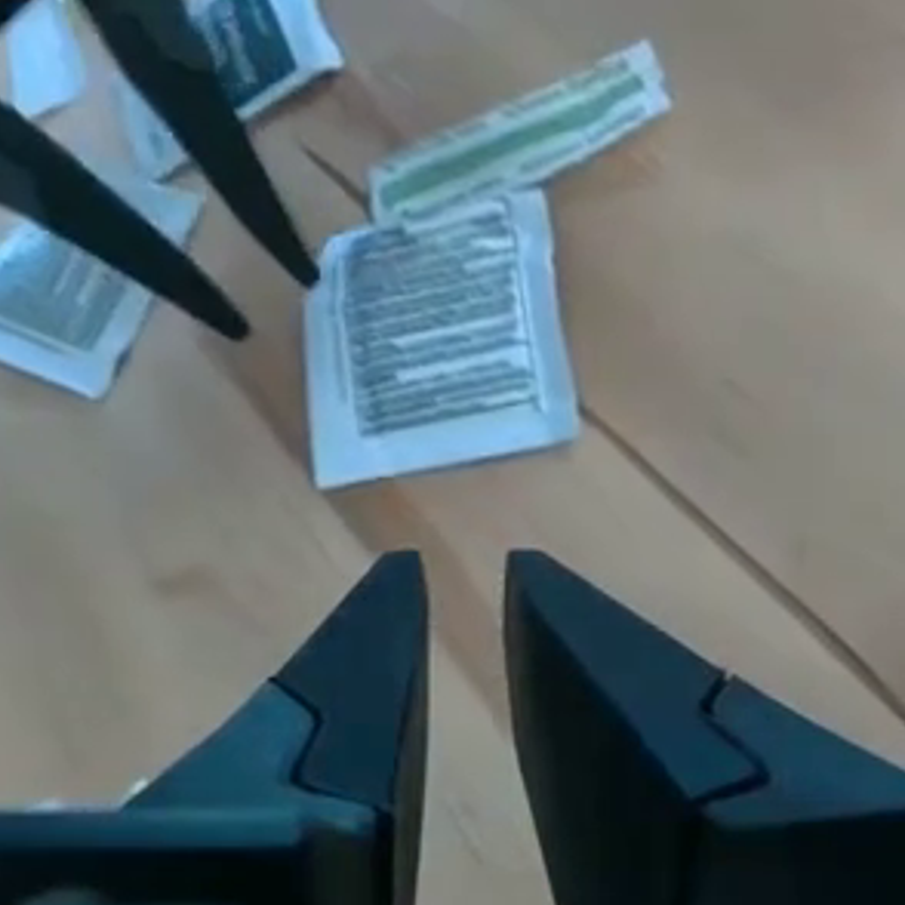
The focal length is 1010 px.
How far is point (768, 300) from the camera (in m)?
0.16
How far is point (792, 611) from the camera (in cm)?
14.6
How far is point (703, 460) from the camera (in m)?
0.16
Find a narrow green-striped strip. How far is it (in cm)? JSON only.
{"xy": [521, 136], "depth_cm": 19.6}
